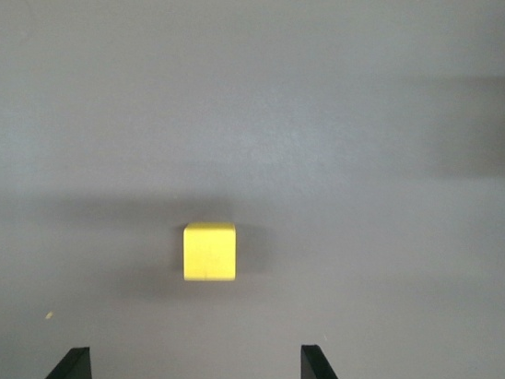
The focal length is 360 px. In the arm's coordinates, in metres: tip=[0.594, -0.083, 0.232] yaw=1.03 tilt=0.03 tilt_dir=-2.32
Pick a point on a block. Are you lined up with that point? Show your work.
Block: pixel (209, 251)
Going straight down, the gripper lands at: (212, 265)
Offset right in the picture ≈ -0.002 m
Offset up in the picture ≈ 0.014 m
Picture right, in the arm's axes = (cos(yaw), sin(yaw)) = (cos(1.03), sin(1.03)) = (0.515, 0.857)
Picture up, in the arm's axes = (-sin(yaw), cos(yaw)) = (-0.857, 0.515)
Move = offset right · picture right + offset up · picture up = -0.002 · (0.515, 0.857) + 0.014 · (-0.857, 0.515) = (-0.013, 0.005) m
New position = tip + move = (0.594, -0.083) + (-0.013, 0.005) = (0.581, -0.078) m
Length of the move = √((-0.013)² + 0.005²) = 0.014 m
Lined up (within 0.02 m)? 0.014 < 0.02, so yes
